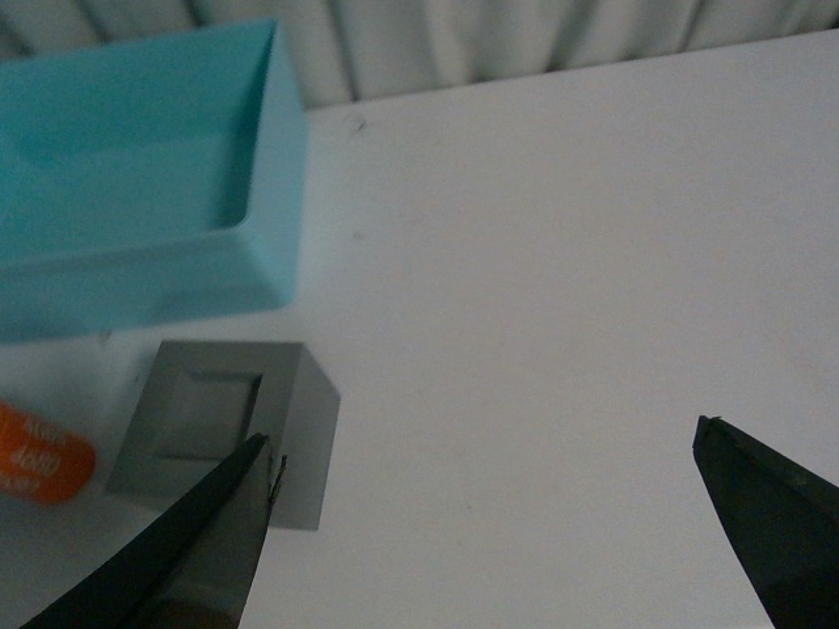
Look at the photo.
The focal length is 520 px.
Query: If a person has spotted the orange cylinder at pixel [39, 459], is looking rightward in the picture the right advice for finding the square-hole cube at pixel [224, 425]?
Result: yes
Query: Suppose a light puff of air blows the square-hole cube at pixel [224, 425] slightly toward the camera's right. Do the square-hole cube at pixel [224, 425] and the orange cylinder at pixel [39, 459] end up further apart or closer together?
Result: further apart
